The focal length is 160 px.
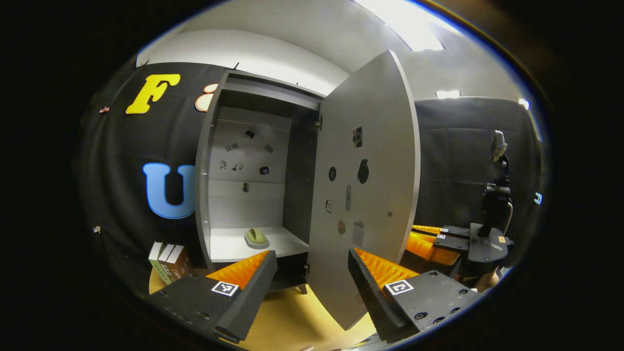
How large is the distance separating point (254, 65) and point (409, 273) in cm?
139.5

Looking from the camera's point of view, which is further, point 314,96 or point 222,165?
point 222,165

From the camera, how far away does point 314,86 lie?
1.211m

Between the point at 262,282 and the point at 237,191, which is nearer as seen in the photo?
the point at 262,282

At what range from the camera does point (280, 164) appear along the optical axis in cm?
74.3

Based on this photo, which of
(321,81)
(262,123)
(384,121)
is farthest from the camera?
(321,81)

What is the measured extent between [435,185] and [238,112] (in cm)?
130.6

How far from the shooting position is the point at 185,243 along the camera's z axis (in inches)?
21.28

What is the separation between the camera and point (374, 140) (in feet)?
0.959

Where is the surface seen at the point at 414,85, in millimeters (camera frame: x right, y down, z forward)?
(1126, -1139, 1121)

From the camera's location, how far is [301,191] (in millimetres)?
609

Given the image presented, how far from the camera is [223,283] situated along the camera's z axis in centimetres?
6.7

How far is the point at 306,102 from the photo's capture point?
498 mm

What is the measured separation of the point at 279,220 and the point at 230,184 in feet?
1.040

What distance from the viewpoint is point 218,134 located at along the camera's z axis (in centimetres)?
57.3

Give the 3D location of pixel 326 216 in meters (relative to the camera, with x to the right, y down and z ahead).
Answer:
(0.044, 0.127, 0.430)

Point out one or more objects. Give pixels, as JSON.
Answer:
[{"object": "yellow table", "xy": [293, 322]}, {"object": "grey cabinet", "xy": [209, 161]}]

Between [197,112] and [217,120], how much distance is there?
247 mm
